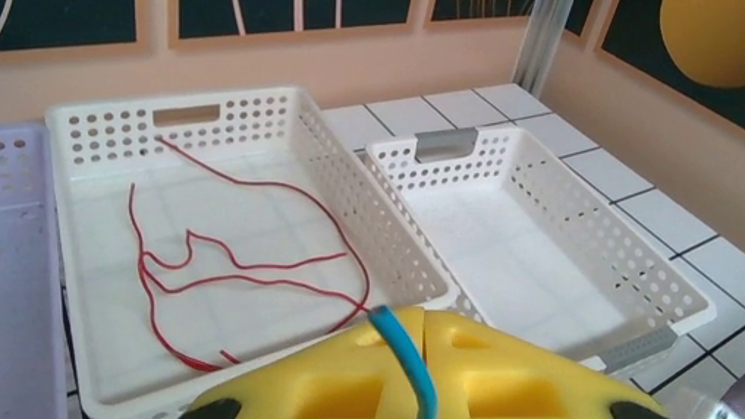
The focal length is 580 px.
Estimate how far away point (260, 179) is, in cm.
62.7
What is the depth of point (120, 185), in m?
0.573
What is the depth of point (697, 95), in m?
0.791
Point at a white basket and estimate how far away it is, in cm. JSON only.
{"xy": [552, 267], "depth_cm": 60.5}
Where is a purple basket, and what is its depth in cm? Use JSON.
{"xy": [8, 409], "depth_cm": 37.8}
